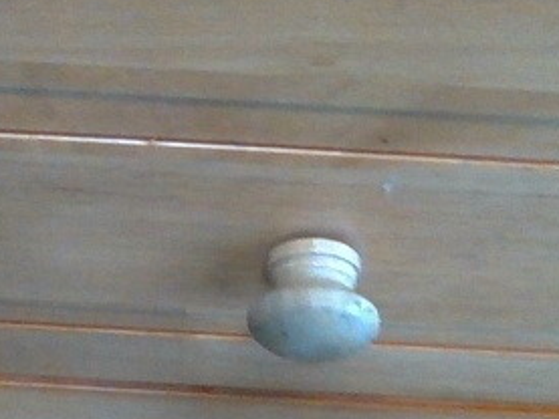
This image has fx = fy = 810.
The vector from the knob @ x=315, y=307 to the spot at x=152, y=192 has a length of 35 millimeters.
Measured in 3D, the distance from the spot at x=495, y=351 to the spot at x=158, y=41 is 120 millimeters.
Of the spot at x=477, y=7 and the knob @ x=315, y=307, the shallower in depth is the spot at x=477, y=7.
